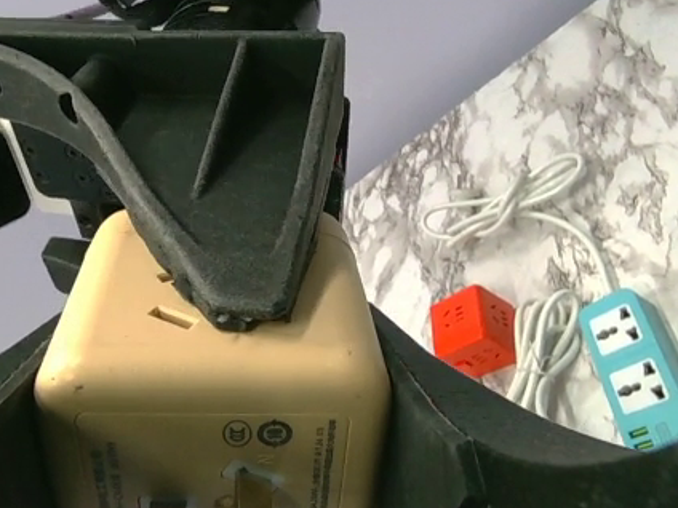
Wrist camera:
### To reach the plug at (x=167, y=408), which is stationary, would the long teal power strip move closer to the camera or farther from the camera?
Closer

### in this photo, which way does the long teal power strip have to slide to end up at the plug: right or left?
Left

